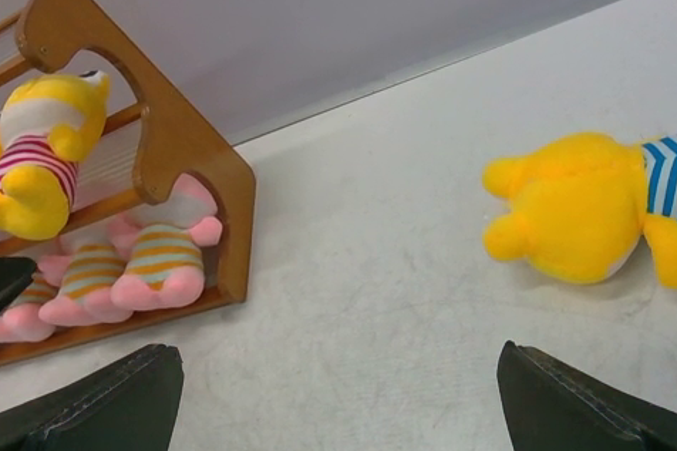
Suppose a robot drags the yellow toy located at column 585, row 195 a little to the right. Relative to the image, is that away from the centre or toward the centre? Format: JSON
Answer: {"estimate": "away from the centre"}
To bring the yellow toy and the gripper together by moving only the gripper, which way should it go in the camera view: left or right? Format: JSON
Answer: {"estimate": "right"}
